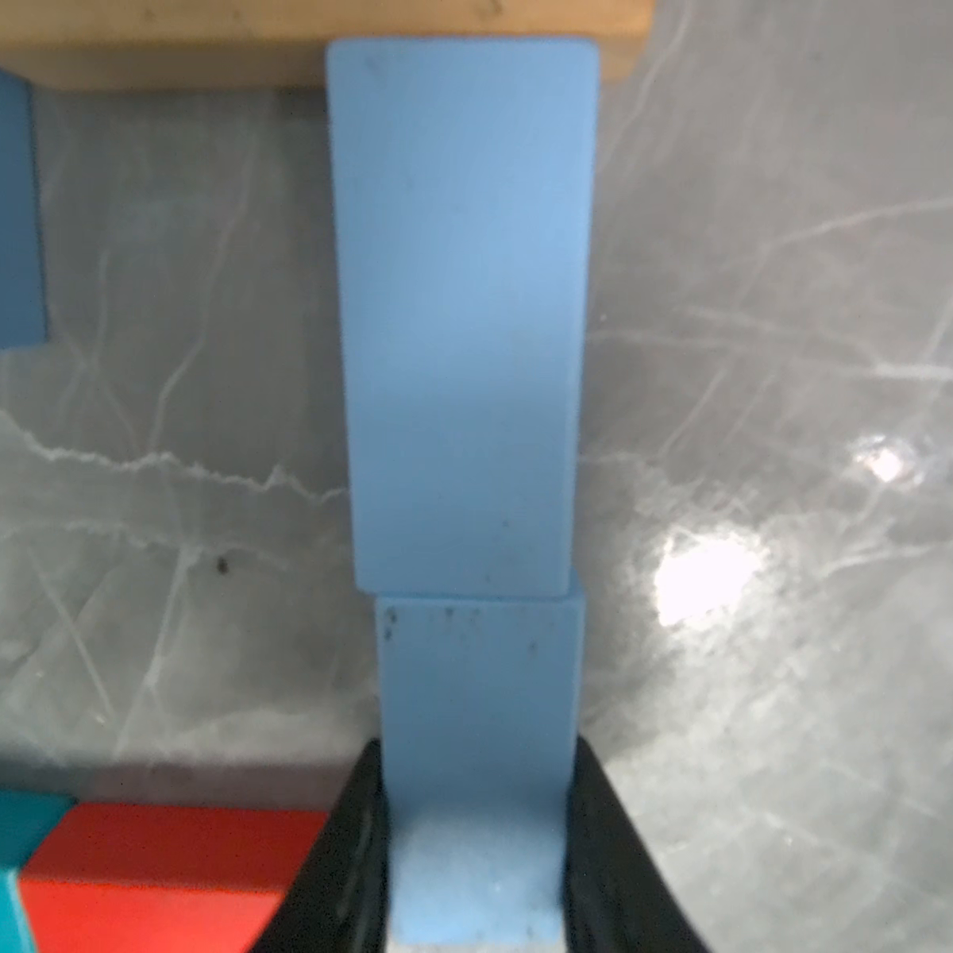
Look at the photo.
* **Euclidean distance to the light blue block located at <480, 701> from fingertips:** 2.7 cm
